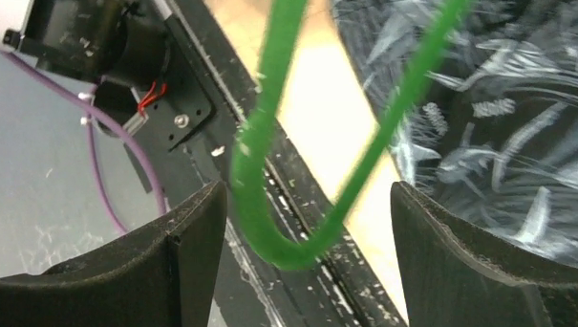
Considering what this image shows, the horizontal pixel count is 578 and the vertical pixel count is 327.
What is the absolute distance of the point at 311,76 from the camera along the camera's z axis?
14.67 inches

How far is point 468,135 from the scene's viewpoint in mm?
255

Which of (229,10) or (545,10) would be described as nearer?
(545,10)

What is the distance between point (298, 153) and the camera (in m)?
0.374

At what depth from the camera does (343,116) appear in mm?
356

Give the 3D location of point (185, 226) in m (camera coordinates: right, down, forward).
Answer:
(-0.025, 0.015, 0.103)

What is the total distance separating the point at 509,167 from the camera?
22.7cm

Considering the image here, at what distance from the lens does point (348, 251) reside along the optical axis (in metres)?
0.347

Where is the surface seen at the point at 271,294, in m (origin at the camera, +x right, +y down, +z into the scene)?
(-0.014, 0.114, 0.369)

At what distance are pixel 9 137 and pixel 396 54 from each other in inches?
20.29

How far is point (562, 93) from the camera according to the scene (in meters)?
0.209

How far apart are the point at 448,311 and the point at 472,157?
188 mm

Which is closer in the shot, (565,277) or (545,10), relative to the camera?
(565,277)

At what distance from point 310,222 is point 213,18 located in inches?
9.16

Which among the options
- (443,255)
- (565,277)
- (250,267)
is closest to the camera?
(565,277)

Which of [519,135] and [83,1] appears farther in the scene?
[83,1]

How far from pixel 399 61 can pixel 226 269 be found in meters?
0.237

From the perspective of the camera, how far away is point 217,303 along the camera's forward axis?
15.36 inches

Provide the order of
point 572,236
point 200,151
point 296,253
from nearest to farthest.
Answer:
point 296,253 < point 572,236 < point 200,151

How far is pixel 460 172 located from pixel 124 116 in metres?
0.361

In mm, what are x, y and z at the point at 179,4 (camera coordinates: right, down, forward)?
(-120, -174, 453)

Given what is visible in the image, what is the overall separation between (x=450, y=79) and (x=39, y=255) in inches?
19.55

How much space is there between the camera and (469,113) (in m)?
0.254
